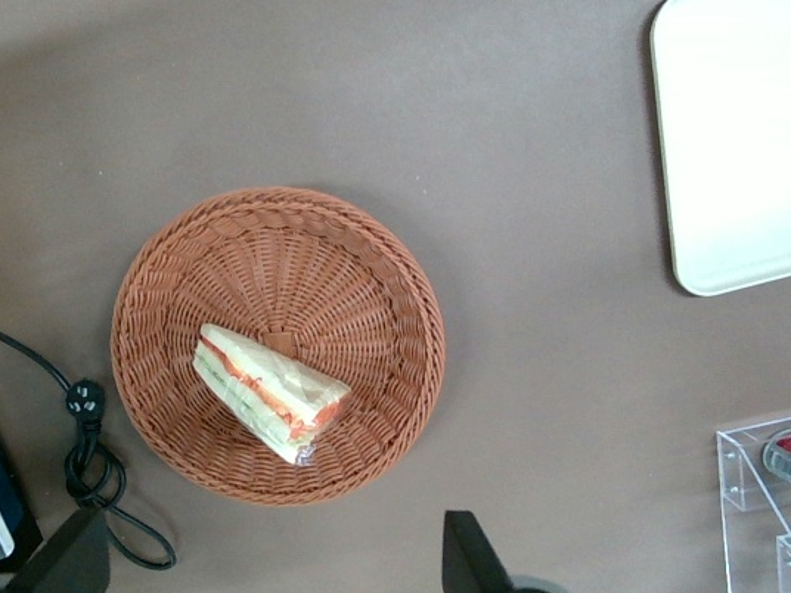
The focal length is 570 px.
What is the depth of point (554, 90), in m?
0.49
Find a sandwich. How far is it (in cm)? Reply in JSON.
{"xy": [269, 390], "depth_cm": 46.1}
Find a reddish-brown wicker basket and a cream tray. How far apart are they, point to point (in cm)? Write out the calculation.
Reddish-brown wicker basket: pixel (179, 269), depth ≈ 51.1 cm
Cream tray: pixel (732, 137), depth ≈ 49.7 cm
Difference across the image ≈ 49.9 cm
Depth difference = 51.1 - 49.7 = 1.4 cm
Straight-line distance = √(difference across the image² + depth difference²) = √(49.9² + 1.4²) = 49.9 cm
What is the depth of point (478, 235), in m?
0.52
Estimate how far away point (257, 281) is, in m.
0.52
